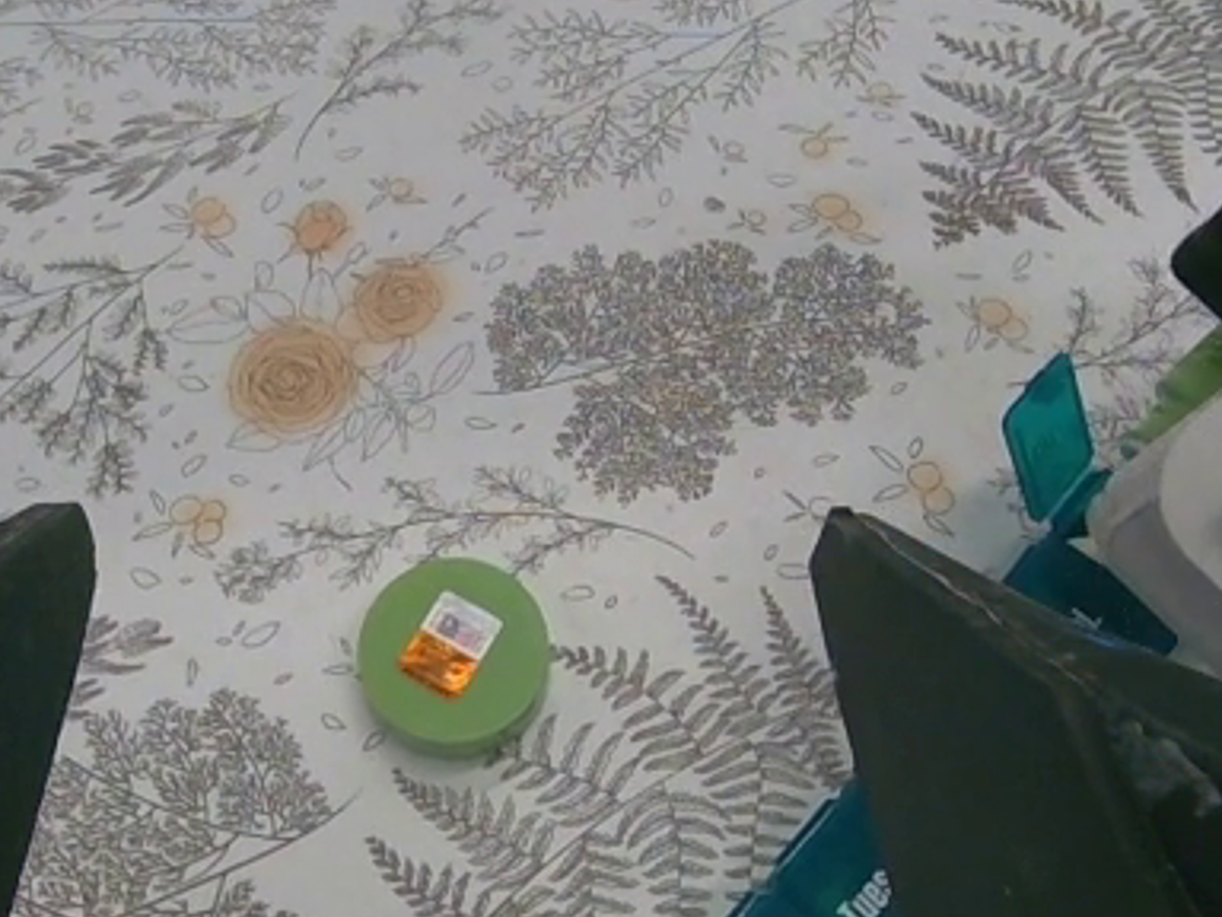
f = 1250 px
Operator: how wide would u say the round green jar lid @ x=472, y=721 is
Tell me briefly.
Robot: Best guess: 49 millimeters.
